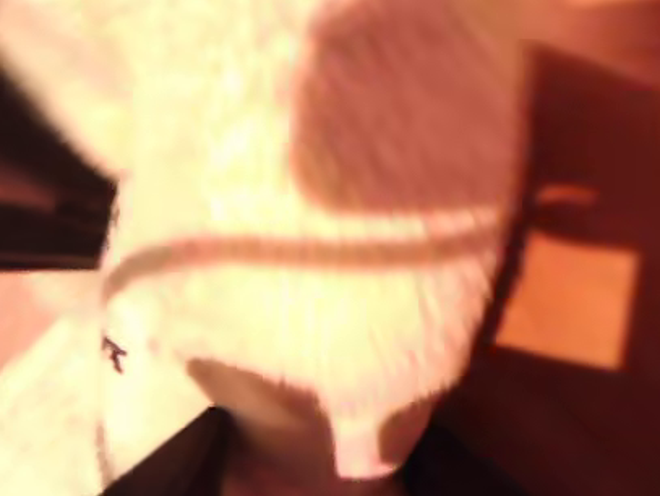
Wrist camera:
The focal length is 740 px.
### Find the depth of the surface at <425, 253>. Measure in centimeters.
10.6 cm

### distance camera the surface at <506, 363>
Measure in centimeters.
12.8 cm

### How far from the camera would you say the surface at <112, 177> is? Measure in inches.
5.9 in

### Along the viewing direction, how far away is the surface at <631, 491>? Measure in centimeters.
11.6 cm

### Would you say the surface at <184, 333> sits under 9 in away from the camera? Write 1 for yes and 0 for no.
1

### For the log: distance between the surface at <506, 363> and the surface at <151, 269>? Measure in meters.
0.062 m

